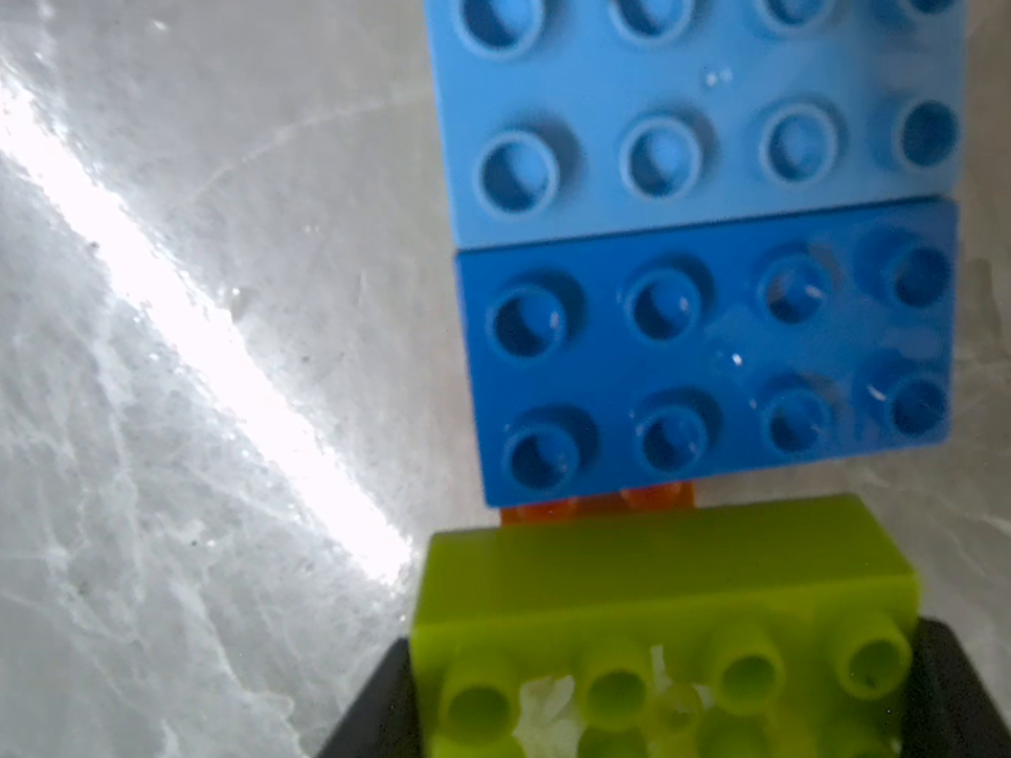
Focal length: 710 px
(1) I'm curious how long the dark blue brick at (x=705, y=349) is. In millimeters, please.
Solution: roughly 60 mm
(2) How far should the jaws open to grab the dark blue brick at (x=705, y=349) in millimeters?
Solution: roughly 30 mm
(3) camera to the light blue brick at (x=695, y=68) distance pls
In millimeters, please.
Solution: roughly 80 mm
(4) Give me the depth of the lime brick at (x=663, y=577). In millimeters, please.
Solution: roughly 86 mm
